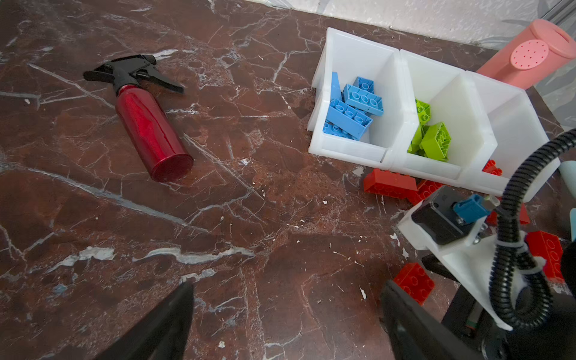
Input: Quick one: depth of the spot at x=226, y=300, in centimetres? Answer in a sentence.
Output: The z-distance from the camera to the spot at x=226, y=300 is 21.6 centimetres.
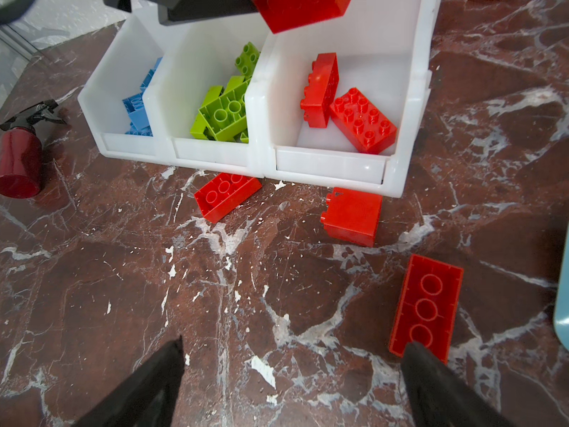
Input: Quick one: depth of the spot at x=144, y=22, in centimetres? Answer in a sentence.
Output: The z-distance from the camera to the spot at x=144, y=22 is 32.6 centimetres.
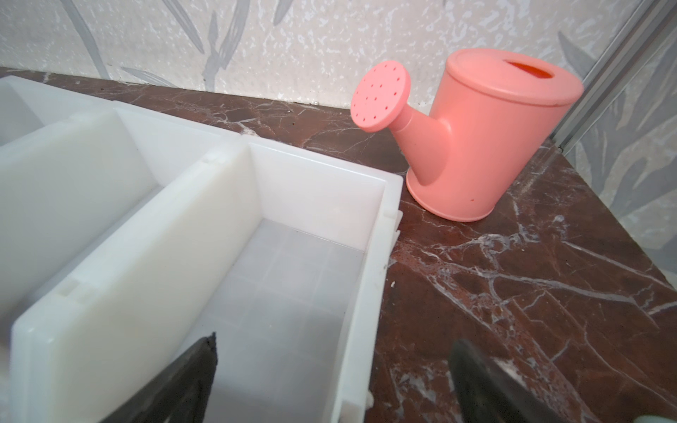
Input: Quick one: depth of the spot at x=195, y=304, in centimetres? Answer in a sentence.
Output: The z-distance from the camera to the spot at x=195, y=304 is 15.7 centimetres.
